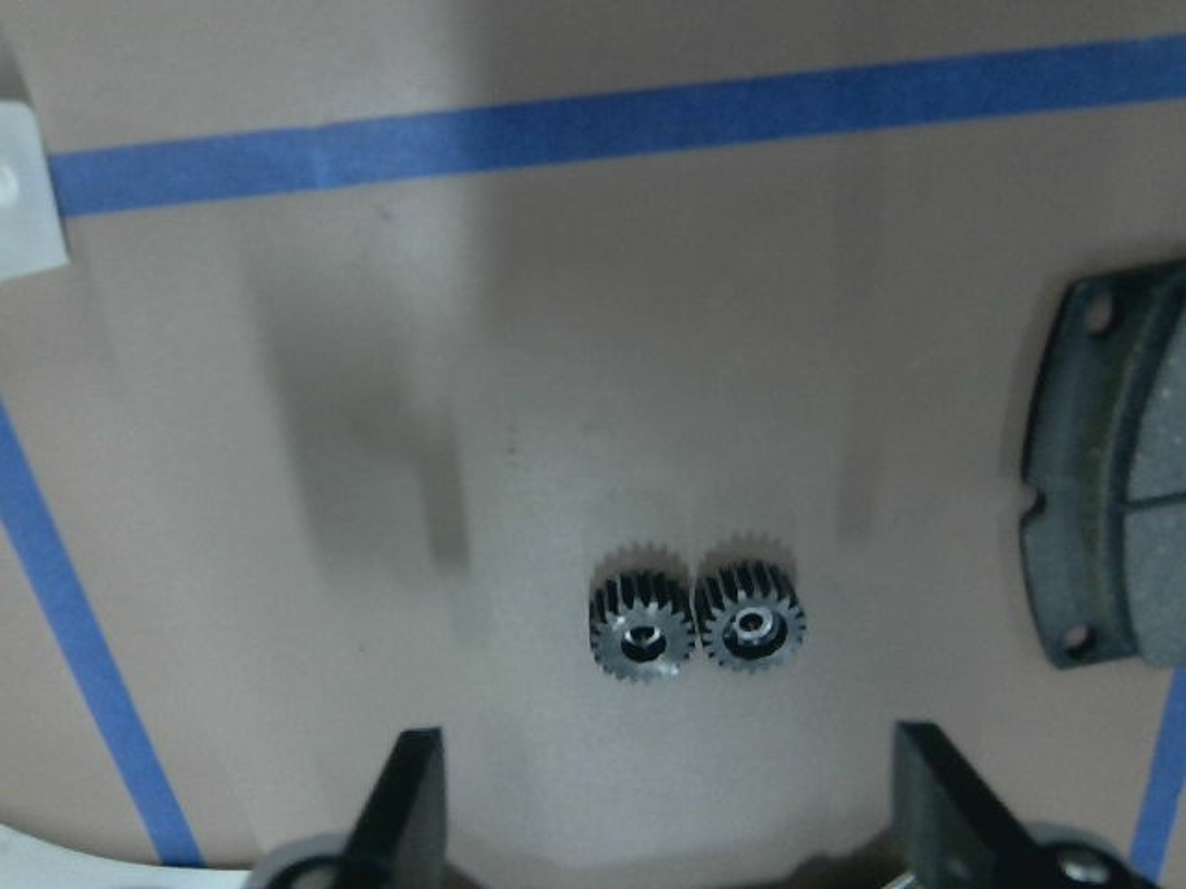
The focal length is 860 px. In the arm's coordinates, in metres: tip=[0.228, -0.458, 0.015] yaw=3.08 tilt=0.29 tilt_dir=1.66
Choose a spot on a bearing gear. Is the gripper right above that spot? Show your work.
Bearing gear: at (751, 619)
Where the gripper would land: (652, 681)
Error right in the image ≈ 0.021 m
Error up in the image ≈ 0.011 m
Image right, in the arm's axes = (cos(yaw), sin(yaw)) = (cos(3.08), sin(3.08)) = (-0.998, 0.062)
Image up, in the arm's axes = (-sin(yaw), cos(yaw)) = (-0.062, -0.998)
Move = error right * image right + error up * image up = 0.021 * (-0.998, 0.062) + 0.011 * (-0.062, -0.998) = (-0.022, -0.010) m
New position = tip + move = (0.228, -0.458) + (-0.022, -0.010) = (0.206, -0.468) m
Distance to move = sqrt((-0.022)^2 + (-0.010)^2) = 0.024 m
Lined up (within 0.02 m)? 0.024 >= 0.02, so no
